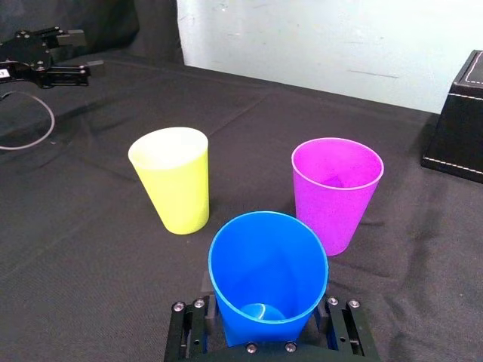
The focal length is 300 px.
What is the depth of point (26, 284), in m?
0.24
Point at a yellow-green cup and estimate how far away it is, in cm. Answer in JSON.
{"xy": [168, 157], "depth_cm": 27.2}
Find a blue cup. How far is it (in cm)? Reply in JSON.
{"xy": [269, 265], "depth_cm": 18.2}
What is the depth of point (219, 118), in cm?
46.3
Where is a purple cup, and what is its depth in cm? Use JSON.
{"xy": [337, 171], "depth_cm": 25.0}
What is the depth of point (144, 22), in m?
0.85
